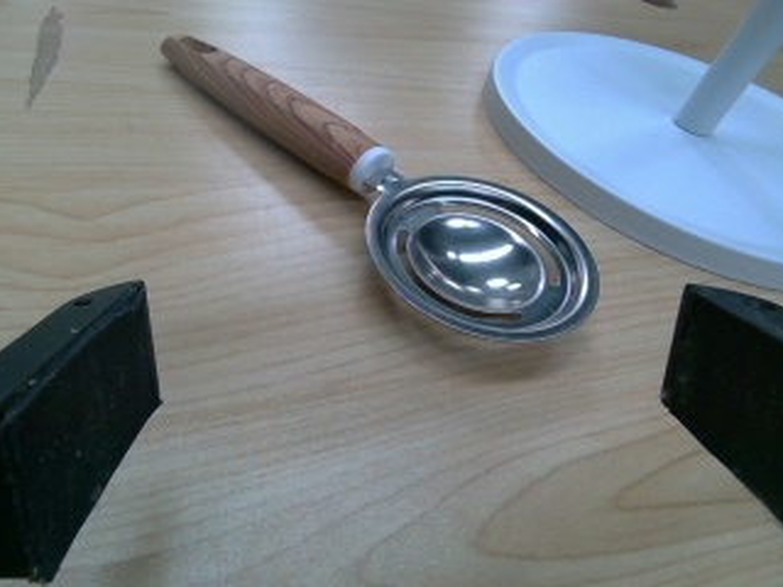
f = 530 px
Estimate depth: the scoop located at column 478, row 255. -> 6.5 in
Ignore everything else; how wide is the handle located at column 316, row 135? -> 0.8 in
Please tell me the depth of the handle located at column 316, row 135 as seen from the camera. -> 7.2 in
